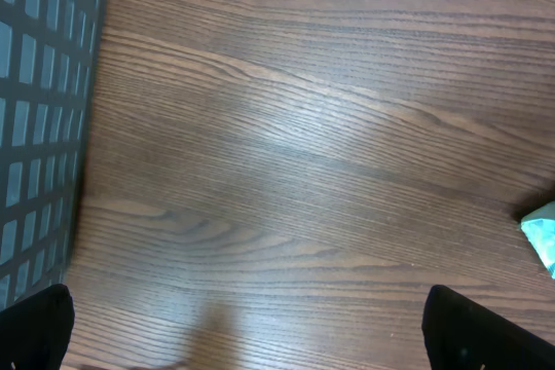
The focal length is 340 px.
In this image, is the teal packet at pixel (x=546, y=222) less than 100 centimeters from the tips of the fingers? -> yes
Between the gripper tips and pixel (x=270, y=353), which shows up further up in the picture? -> the gripper tips
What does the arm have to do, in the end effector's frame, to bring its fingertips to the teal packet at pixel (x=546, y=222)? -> right: 30.8 centimeters; down: 10.9 centimeters; forward: 21.5 centimeters
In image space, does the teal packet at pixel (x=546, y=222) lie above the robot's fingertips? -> yes
